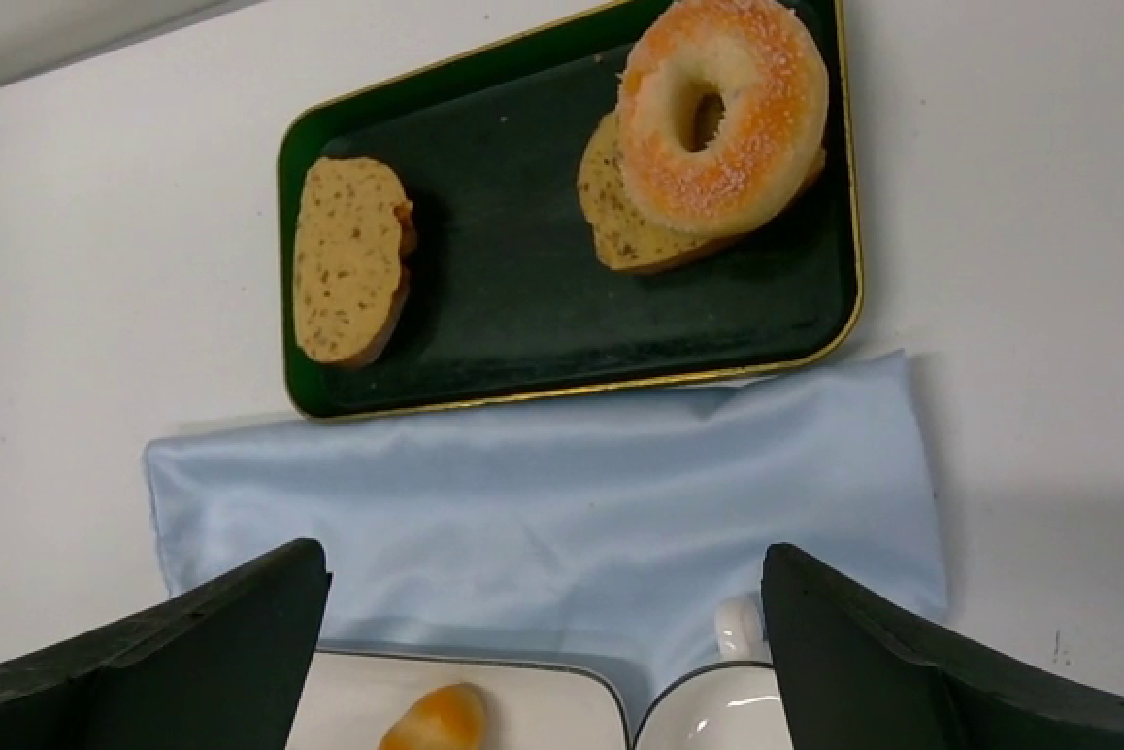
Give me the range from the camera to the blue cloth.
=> 37.4cm
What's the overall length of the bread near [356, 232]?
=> 11.2cm
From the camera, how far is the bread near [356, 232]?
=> 41.0cm
